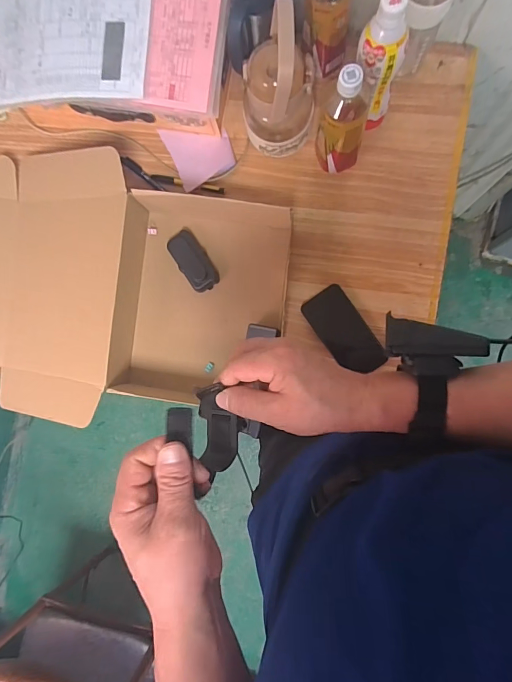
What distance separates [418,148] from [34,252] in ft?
2.281

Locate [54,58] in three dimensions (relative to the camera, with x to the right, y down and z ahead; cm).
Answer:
(-31.8, -44.2, 63.3)

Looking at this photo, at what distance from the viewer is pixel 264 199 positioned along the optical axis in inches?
26.79

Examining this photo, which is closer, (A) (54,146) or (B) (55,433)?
(A) (54,146)

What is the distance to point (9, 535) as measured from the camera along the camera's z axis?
1.375 metres

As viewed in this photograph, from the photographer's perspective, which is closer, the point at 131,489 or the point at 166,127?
the point at 131,489

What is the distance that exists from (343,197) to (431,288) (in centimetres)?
21.7

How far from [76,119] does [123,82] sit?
161mm

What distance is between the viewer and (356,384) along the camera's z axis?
31.9cm

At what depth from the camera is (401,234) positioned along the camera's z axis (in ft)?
2.189

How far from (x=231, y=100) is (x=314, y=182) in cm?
21.0

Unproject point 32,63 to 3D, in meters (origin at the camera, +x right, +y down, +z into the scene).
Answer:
(-0.357, -0.441, 0.642)

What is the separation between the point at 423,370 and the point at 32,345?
2.198 feet

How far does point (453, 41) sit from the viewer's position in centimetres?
66.2

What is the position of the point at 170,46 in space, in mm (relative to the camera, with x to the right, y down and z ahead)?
(-128, -441, 605)

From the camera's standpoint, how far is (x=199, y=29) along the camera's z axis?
1.966 feet

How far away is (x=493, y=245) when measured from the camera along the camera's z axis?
1.259 m

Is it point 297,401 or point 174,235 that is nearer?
point 297,401

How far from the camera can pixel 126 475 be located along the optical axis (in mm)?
289

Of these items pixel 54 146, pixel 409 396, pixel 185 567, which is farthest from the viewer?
pixel 54 146

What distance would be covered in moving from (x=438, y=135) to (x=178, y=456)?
0.674 meters

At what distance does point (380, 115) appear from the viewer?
63.9cm

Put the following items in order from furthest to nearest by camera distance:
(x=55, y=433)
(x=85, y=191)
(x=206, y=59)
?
(x=55, y=433) > (x=85, y=191) > (x=206, y=59)
